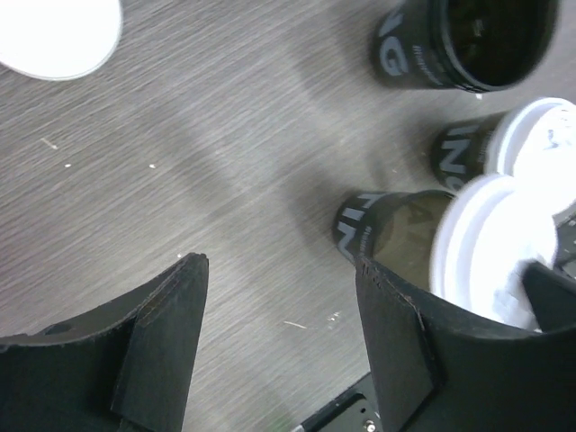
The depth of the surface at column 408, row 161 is 329 millimeters.
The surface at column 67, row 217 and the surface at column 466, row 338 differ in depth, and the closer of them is the surface at column 466, row 338.
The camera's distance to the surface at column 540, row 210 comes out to 194 millimeters.
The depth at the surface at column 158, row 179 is 266 millimeters.
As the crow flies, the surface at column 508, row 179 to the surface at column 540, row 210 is 27 millimeters.
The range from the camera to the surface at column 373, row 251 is 229 millimeters.
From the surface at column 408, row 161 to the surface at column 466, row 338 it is 290 millimeters.
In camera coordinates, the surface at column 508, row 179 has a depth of 189 millimeters.
